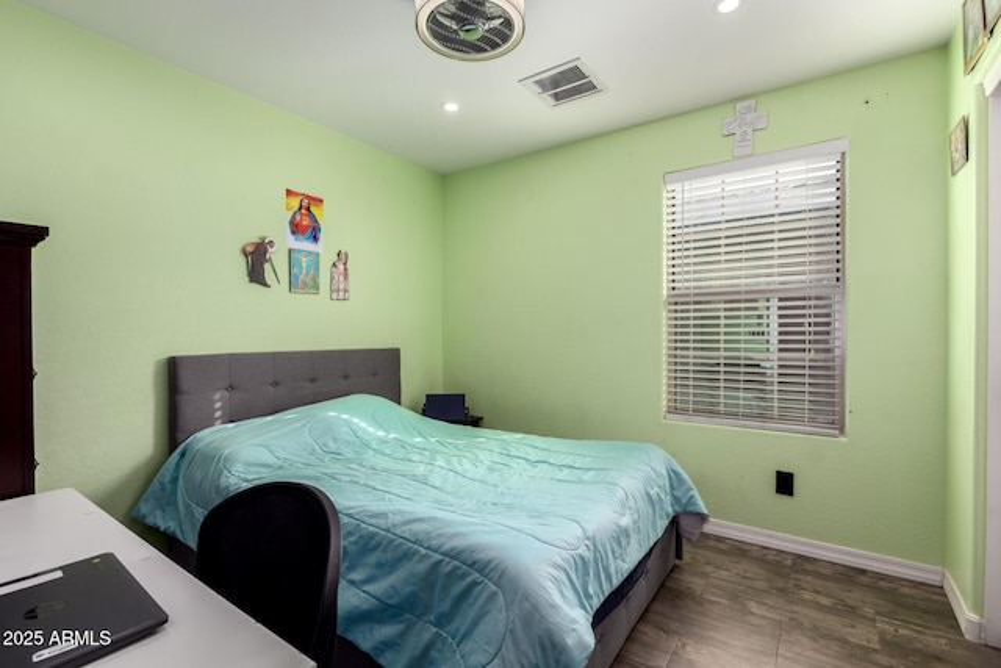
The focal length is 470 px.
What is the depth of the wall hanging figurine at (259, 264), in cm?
272.7
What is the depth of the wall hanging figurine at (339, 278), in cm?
318.8
